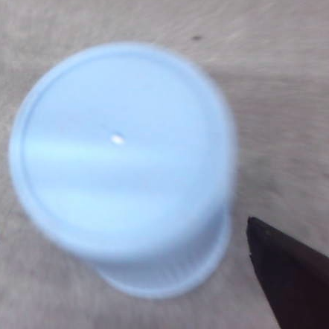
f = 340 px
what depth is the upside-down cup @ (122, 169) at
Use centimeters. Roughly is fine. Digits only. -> 8
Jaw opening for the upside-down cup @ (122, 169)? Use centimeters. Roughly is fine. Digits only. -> 6
